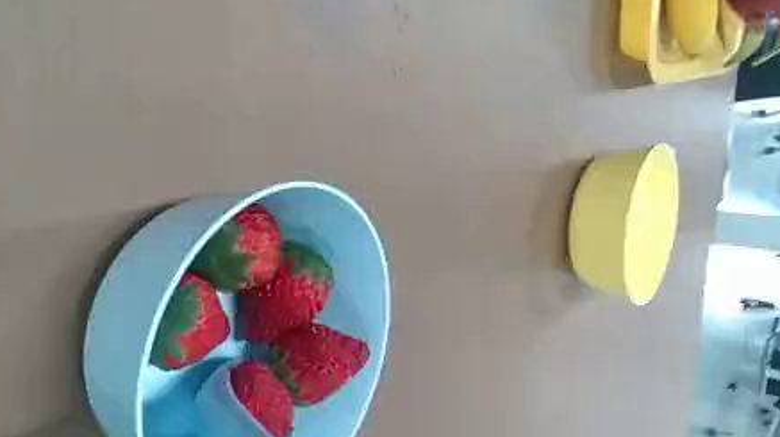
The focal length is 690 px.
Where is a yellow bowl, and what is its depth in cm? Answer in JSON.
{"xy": [627, 200], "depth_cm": 45.8}
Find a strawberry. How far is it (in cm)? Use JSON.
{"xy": [193, 321], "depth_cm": 21.8}
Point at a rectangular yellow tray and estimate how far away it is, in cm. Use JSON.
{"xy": [647, 40], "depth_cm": 48.6}
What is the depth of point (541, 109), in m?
0.44
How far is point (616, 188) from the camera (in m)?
0.47
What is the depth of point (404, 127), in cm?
33.6
